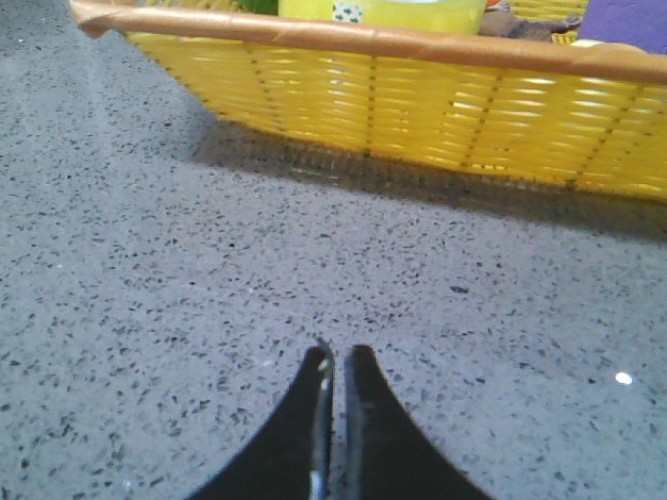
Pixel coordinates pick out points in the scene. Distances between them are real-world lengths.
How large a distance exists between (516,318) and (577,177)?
8.7 cm

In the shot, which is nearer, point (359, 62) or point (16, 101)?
point (359, 62)

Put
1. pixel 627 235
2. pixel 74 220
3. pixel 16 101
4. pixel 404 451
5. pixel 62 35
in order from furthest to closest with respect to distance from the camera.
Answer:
pixel 62 35, pixel 16 101, pixel 627 235, pixel 74 220, pixel 404 451

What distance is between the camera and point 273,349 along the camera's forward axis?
0.170 meters

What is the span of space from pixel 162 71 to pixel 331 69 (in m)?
0.154

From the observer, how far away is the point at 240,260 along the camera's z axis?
0.199 m

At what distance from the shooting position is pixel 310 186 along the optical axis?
237mm

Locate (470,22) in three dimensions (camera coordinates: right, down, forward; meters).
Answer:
(0.071, -0.118, 0.273)

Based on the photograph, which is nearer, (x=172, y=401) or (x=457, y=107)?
(x=172, y=401)

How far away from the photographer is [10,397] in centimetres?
15.0

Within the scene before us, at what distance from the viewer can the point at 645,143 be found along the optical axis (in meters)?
0.209

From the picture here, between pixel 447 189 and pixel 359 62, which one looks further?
pixel 447 189

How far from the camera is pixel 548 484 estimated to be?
14.7 centimetres

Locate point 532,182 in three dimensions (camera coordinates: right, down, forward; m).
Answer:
(0.095, -0.032, 0.252)

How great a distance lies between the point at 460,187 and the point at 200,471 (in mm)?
168

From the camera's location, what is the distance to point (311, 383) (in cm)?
9.4

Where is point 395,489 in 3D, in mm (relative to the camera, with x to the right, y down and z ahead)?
(8, 29, 65)

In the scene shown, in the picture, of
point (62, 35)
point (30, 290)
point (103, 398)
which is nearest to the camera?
point (103, 398)

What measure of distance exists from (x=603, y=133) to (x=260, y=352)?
6.17 inches

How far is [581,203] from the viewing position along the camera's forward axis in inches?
9.75

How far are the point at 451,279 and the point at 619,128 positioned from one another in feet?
0.285

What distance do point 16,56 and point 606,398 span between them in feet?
1.118

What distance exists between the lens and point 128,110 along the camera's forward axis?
0.892 feet
